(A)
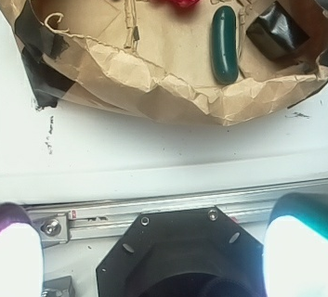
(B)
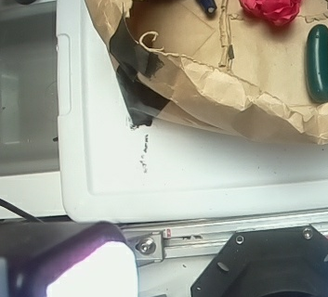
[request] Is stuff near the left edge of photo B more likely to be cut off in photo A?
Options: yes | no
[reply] yes
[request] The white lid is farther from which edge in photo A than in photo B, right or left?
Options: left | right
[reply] right
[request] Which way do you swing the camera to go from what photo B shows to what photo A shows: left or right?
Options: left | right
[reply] right
